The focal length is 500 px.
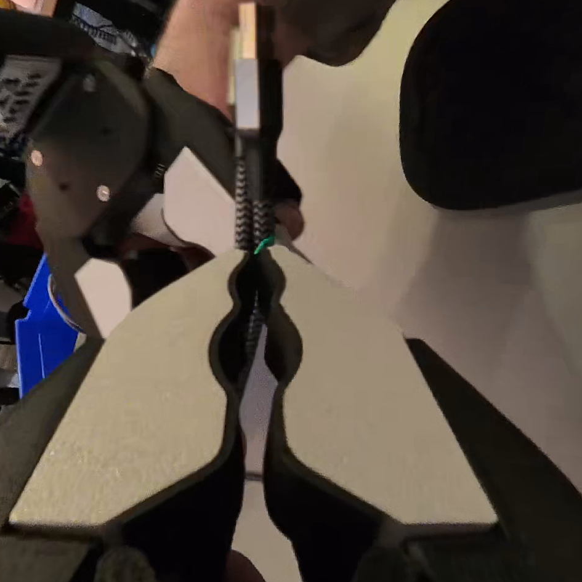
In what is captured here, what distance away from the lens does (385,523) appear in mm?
64

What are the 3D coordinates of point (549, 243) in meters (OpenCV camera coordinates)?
(0.123, -0.023, 0.250)

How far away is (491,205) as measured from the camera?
0.267 metres

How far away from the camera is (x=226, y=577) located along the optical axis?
9.4cm

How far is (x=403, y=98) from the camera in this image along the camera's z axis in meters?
0.304

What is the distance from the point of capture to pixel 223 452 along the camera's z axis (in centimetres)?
7.1

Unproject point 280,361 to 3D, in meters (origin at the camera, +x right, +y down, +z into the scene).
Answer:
(-0.003, 0.015, 0.105)

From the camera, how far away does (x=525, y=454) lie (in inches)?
2.93

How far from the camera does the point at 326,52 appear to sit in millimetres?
261

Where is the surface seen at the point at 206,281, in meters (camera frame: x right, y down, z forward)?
(-0.019, -0.002, 0.110)

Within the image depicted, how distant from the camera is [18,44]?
0.158m

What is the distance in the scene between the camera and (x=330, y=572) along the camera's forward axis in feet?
0.947
